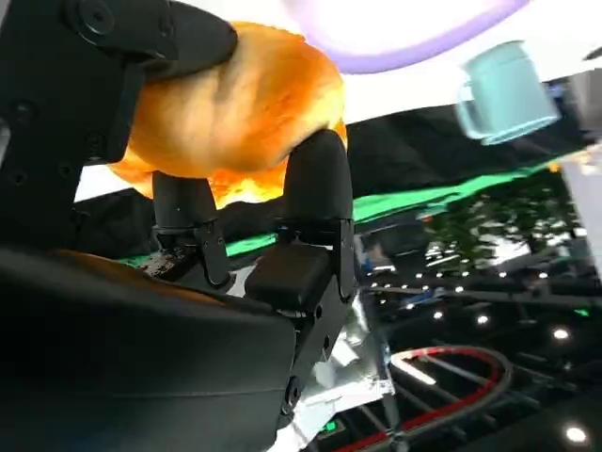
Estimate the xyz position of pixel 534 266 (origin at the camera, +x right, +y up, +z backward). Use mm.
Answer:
(2781, -449, -4356)

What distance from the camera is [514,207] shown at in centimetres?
376.7

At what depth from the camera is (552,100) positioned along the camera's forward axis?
3.149ft

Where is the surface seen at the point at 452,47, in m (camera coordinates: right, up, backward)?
(0.128, 0.154, -0.309)

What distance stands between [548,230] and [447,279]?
4.728ft

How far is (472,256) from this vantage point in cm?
403.6

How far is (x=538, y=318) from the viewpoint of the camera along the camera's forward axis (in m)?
4.352

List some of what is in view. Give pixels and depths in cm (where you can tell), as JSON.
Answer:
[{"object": "mug", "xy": [503, 88], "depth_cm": 40.6}, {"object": "roll", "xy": [235, 104]}]

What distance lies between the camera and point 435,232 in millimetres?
4111

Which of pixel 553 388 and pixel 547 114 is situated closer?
pixel 547 114

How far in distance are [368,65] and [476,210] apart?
4.063 m

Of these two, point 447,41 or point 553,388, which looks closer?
point 447,41

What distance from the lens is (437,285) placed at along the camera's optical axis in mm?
4839

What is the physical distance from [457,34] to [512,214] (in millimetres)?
4054

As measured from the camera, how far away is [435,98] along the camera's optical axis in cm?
51.1

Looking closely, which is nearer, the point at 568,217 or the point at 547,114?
the point at 547,114

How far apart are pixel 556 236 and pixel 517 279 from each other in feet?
3.069

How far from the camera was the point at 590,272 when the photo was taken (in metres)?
3.921
